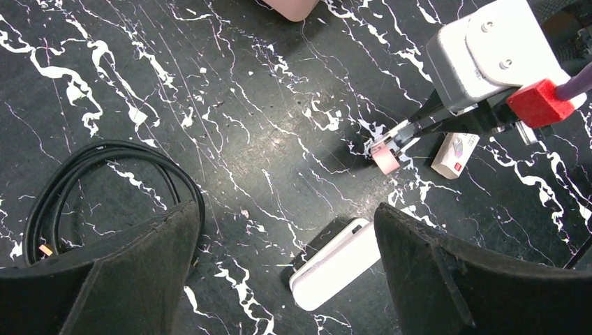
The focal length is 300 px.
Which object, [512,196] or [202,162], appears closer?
[202,162]

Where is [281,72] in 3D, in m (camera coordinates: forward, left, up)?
(0.325, 0.009, 0.106)

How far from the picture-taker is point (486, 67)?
142mm

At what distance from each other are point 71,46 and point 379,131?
0.327m

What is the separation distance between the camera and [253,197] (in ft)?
1.011

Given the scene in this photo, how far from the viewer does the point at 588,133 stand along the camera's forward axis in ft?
1.259

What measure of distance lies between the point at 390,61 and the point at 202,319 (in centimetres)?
34.2

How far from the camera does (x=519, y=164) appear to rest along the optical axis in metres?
0.363

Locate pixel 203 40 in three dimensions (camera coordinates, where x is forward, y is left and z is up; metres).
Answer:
(0.314, 0.091, 0.135)

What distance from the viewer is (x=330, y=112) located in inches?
12.98

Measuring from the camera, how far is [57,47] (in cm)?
29.0

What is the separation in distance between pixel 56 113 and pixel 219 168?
0.162 meters

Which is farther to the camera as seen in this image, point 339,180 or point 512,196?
point 512,196

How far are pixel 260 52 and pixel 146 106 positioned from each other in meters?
0.129

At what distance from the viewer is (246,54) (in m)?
0.320

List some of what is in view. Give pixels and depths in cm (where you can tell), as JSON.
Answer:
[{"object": "black cable coil", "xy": [105, 161]}, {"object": "stapler", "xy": [328, 269], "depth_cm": 27.1}]

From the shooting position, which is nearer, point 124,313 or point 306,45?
point 124,313

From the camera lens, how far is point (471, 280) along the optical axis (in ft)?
0.227
